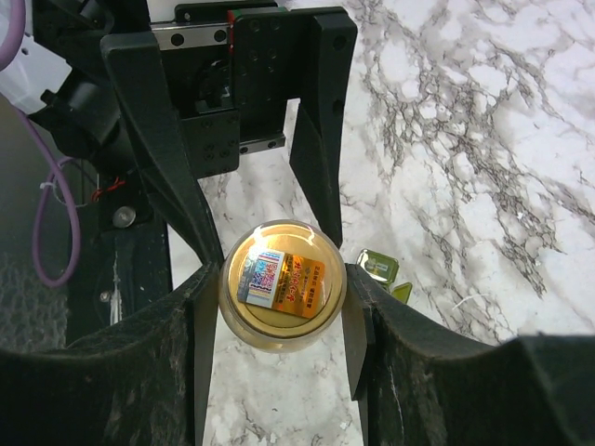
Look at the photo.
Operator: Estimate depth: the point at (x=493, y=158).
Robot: approx. 17.0 inches
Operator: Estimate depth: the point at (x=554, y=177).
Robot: approx. 16.2 inches
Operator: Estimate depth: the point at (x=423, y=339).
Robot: approx. 2.9 inches
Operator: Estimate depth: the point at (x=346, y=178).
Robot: approx. 17.6 inches
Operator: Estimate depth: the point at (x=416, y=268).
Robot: approx. 15.4 inches
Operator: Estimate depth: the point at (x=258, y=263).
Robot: approx. 4.6 inches
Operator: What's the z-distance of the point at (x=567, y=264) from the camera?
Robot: approx. 14.6 inches
